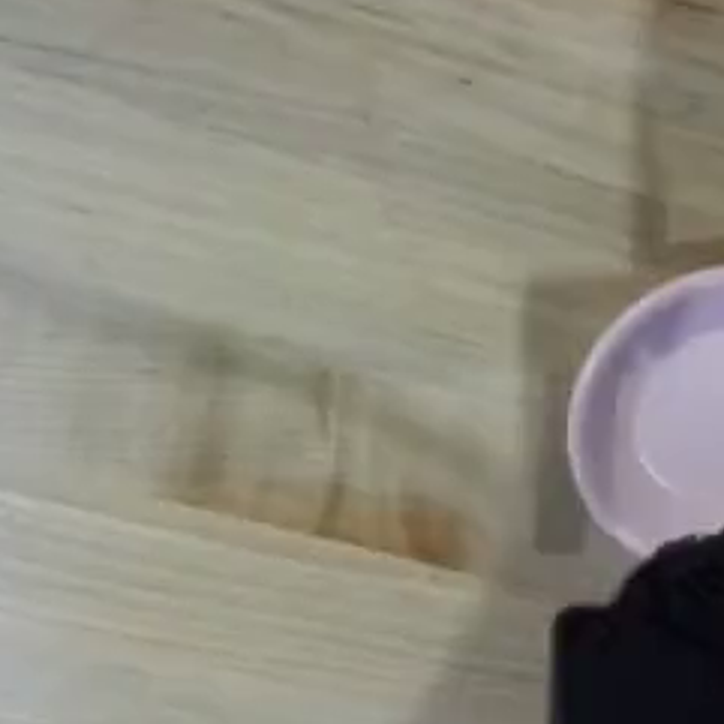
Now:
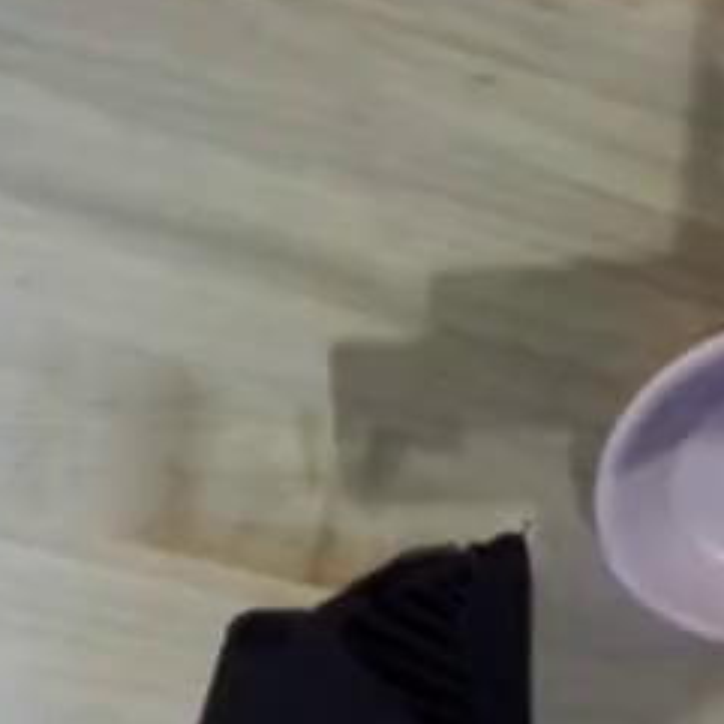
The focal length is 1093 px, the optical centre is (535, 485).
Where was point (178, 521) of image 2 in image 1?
[209, 480]
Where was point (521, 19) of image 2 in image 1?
[492, 31]
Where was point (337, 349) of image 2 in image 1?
[346, 317]
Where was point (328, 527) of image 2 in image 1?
[339, 482]
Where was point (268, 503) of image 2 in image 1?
[287, 459]
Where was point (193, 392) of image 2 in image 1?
[225, 357]
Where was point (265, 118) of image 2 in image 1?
[289, 117]
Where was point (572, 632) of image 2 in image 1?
[554, 577]
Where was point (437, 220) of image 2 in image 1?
[428, 199]
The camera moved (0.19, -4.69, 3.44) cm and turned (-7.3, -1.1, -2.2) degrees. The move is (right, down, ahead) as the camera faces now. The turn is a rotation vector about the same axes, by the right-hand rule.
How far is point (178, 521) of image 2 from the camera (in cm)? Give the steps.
Same point in image 1: (209, 480)
Lens distortion: small
Without the rotation = (209, 480) rotated by (7.3, 1.1, 2.2) degrees = (232, 328)
Disparity in y = 328 - 521 = -193 px
Pixels from centre = 328 - 485 = -157 px
Depth = (focal length * move down - pixels from centre * move ahead) / disparity = (1093 * (-4.69) - (-157) * 3.44) / (-193) = (-5126.17 - (-540.08)) / (-193) = -4586.09 / (-193) = 23.8 cm
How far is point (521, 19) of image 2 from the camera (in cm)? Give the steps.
Same point in image 1: (492, 31)
Lens distortion: small
Without the rotation = (492, 31) rotated by (7.3, 1.1, 2.2) degrees = (532, -143)
Disparity in y = -143 - 19 = -162 px
Pixels from centre = -143 - 485 = -628 px
Depth = (focal length * move down - pixels from centre * move ahead) / disparity = (1093 * (-4.69) - (-628) * 3.44) / (-162) = (-5126.17 - (-2160.32)) / (-162) = -2965.85 / (-162) = 18.3 cm
